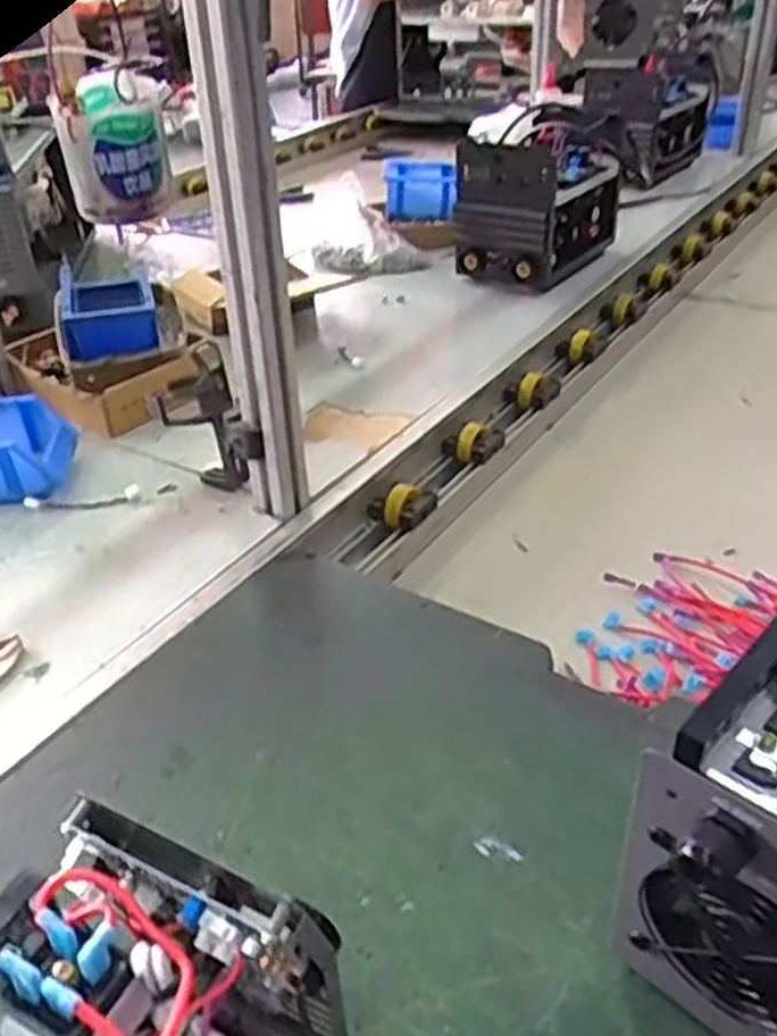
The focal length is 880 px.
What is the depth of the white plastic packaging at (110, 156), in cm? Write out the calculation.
Endpoints: (93, 73), (131, 224)
Physical size: about 9.5 cm
Size in the image = sqrt((131 - 93)^2 + (224 - 73)^2) = 156 px
Distance from the camera = focal length * physical size / size in the image = 880 * 9.5 / 156 = 53.6 cm
